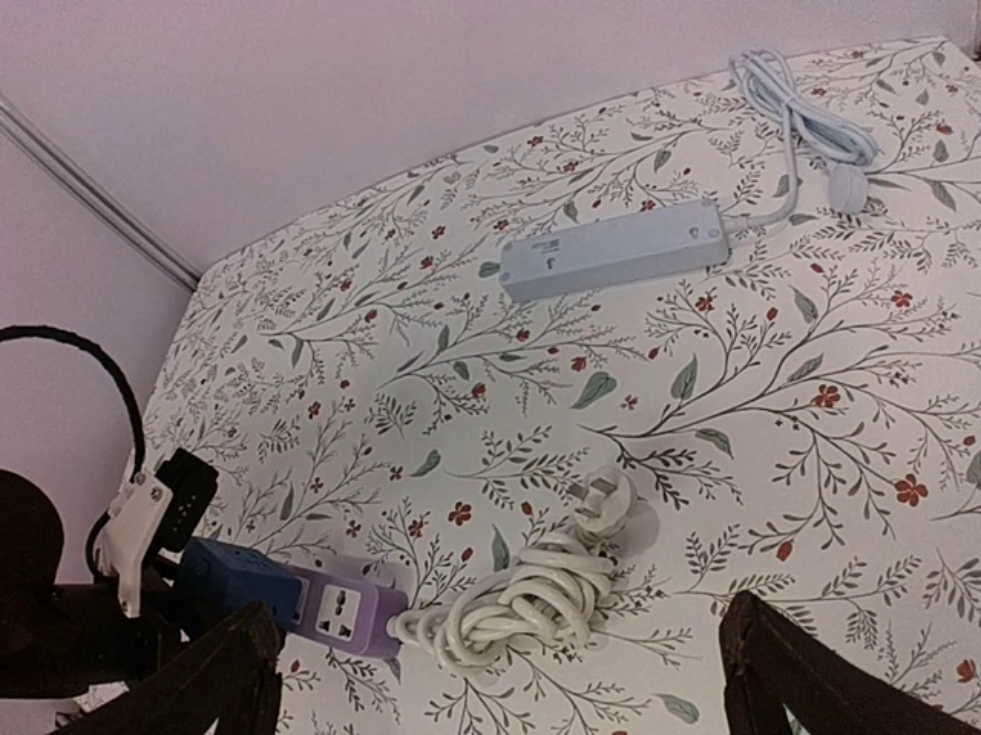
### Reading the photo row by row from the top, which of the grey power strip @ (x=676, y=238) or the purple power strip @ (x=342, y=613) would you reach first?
the grey power strip

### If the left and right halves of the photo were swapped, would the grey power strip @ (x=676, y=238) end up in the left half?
yes

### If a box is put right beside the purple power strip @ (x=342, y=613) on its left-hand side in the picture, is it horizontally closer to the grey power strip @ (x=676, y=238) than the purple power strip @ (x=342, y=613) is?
no

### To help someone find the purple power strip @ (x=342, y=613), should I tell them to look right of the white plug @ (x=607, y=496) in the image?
no

